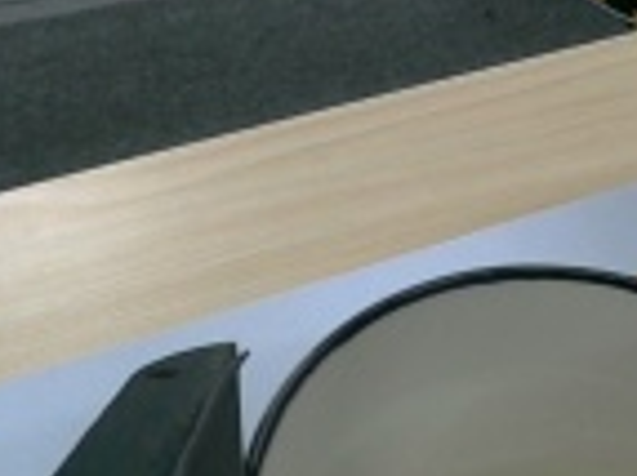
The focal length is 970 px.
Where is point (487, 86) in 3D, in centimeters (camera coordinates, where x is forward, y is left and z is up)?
(36.1, -6.4, 5.6)

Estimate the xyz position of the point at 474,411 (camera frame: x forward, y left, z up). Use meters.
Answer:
(0.164, -0.027, -0.030)

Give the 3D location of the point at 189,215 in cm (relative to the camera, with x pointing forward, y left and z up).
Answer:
(30.9, 3.9, 0.6)

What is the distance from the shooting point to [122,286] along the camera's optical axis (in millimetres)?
288

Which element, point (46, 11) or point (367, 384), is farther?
point (46, 11)

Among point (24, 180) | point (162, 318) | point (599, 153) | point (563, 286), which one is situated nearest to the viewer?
point (563, 286)

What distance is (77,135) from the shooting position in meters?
1.313

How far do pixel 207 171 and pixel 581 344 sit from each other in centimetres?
19.4

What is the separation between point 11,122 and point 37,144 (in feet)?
0.200

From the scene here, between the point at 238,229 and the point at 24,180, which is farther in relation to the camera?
the point at 24,180

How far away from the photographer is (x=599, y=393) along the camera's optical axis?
158mm

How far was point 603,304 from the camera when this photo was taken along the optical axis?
0.461 ft

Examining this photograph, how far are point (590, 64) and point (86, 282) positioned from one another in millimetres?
208

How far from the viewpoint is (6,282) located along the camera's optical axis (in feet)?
0.941

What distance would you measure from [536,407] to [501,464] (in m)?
0.017

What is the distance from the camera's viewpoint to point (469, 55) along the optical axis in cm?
146.2

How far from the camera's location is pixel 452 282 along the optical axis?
13.9cm

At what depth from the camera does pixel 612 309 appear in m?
0.141

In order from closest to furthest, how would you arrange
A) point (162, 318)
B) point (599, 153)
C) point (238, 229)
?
1. point (162, 318)
2. point (238, 229)
3. point (599, 153)

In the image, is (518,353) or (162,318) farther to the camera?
(162,318)

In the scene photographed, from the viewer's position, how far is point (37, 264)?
0.292 metres

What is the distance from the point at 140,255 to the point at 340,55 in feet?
3.907

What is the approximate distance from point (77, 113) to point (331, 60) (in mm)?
367
